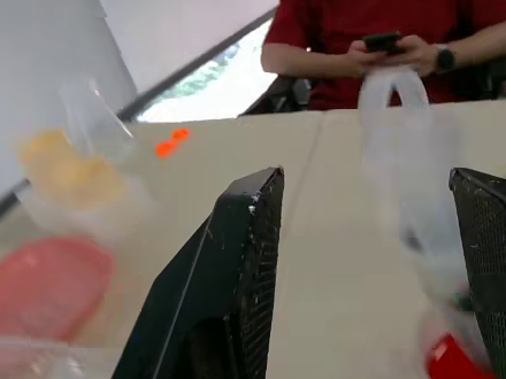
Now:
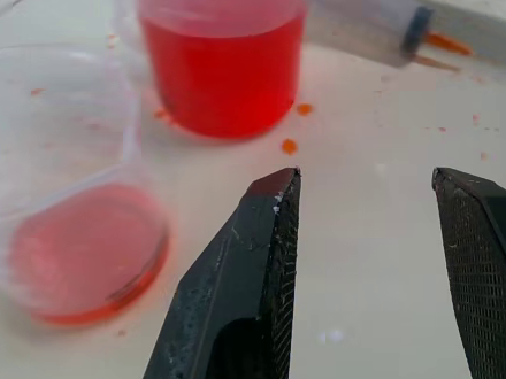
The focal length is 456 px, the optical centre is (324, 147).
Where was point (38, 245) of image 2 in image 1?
out of view
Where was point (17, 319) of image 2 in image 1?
out of view
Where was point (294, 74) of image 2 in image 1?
out of view
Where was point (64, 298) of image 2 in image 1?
out of view
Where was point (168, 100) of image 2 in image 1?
out of view
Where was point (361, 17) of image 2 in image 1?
out of view
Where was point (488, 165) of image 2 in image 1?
out of view
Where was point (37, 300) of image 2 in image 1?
out of view
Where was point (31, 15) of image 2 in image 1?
out of view
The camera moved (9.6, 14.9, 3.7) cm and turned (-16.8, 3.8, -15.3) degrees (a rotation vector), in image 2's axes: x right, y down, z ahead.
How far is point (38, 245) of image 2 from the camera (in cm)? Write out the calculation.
In image 1: out of view, so can't triangulate
Depth by eye ~ 18.7 cm
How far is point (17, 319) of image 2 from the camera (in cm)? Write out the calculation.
In image 1: out of view, so can't triangulate
Depth by eye ~ 17.9 cm
